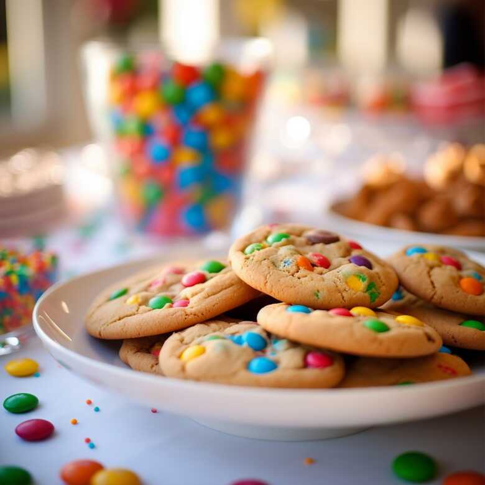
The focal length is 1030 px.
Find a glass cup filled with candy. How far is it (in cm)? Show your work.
Pixel: (183, 136)
Edges: (157, 233), (222, 45)
Size in pixels = √((222 - 157)² + (233 - 45)²) = 199 px
True size ≈ 11.6 cm
Depth = focal length × true size / size in pixels = 1030 × 11.6 / 199 = 60.0 cm
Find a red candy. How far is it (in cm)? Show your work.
Pixel: (35, 429)
Edges: (15, 431), (53, 428)
Size in pixels = √((53 - 15)² + (431 - 428)²) = 38 px
True size ≈ 1.3 cm
Depth = focal length × true size / size in pixels = 1030 × 1.3 / 38 = 35.2 cm
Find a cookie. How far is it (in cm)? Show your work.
Pixel: (247, 357)
Edges: (163, 347), (344, 369)
Size in pixels = √((344 - 163)² + (369 - 347)²) = 182 px
True size ≈ 5.9 cm
Depth = focal length × true size / size in pixels = 1030 × 5.9 / 182 = 33.4 cm
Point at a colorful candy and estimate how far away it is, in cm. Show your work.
Pixel: (79, 471)
Edges: (60, 477), (102, 466)
Size in pixels = √((102 - 60)² + (477 - 466)²) = 43 px
True size ≈ 1.4 cm
Depth = focal length × true size / size in pixels = 1030 × 1.4 / 43 = 33.5 cm
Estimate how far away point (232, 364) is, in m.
0.330
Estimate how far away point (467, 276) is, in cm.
39.8
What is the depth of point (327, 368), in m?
0.325
